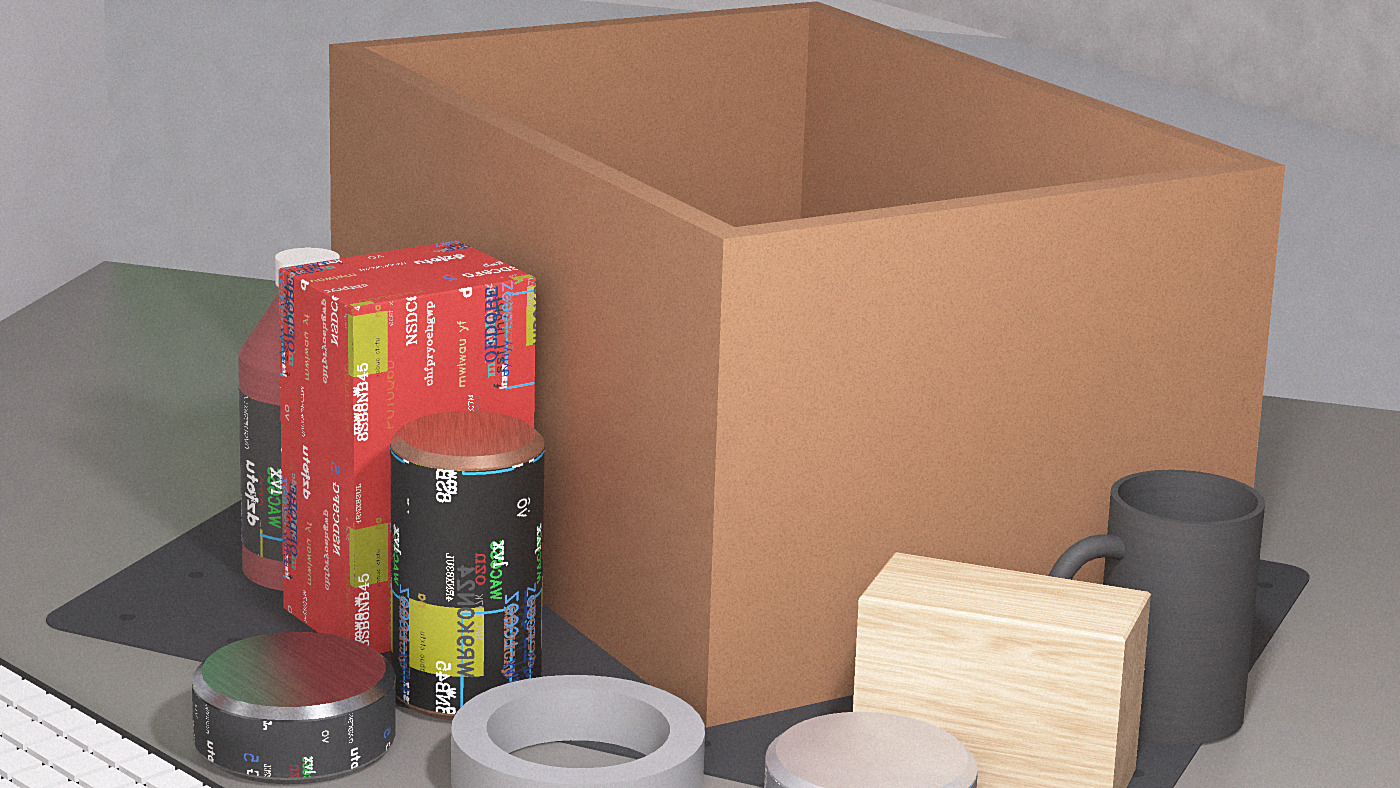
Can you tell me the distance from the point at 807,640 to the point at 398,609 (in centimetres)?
17.9

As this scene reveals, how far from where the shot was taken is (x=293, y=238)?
4378 mm

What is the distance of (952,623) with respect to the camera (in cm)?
121.1

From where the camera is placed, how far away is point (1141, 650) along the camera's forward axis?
123.3 centimetres

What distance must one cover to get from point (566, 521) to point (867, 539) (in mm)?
155

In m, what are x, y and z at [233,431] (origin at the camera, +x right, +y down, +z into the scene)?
(-0.256, 0.021, 1.631)

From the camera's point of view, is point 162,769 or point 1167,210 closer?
point 162,769

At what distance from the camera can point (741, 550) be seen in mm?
1272

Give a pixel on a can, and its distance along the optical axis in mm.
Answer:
(293, 707), 1218 mm

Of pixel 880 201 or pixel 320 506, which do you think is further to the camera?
pixel 880 201

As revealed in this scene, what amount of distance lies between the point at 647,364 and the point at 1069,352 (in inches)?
7.59

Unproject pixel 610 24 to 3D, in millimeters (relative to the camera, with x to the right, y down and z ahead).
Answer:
(-48, -200, 1612)

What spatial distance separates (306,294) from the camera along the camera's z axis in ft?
4.348

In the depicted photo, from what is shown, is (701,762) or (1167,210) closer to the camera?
(701,762)

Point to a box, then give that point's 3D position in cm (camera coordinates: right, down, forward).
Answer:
(368, 385), at (-14.6, -0.4, 130.7)

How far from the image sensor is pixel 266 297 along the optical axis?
1.866 metres

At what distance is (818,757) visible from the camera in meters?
1.186

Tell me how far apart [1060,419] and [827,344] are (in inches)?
5.44

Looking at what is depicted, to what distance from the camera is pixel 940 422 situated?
1.307 m
